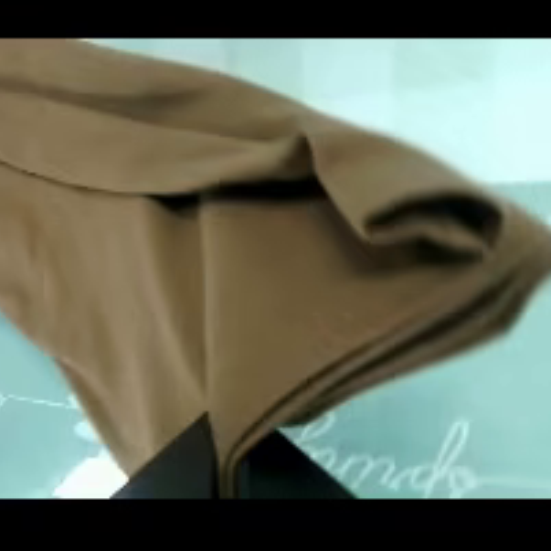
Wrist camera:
Relative to the camera, point x=546, y=201 sits at a depth of 10 inches.
Taking depth into account, point x=546, y=201 and point x=302, y=464 are 7 inches apart.
Point x=470, y=431 is at a depth of 12 inches.
The distance from the camera to point x=302, y=464 comes out to 6 inches.
In this photo, of point x=316, y=478 and point x=519, y=472, the more distant one is point x=519, y=472.
In this image, the depth of point x=313, y=75 is roughly 11 inches.
In this image, the depth of point x=385, y=401 is roughly 12 inches.
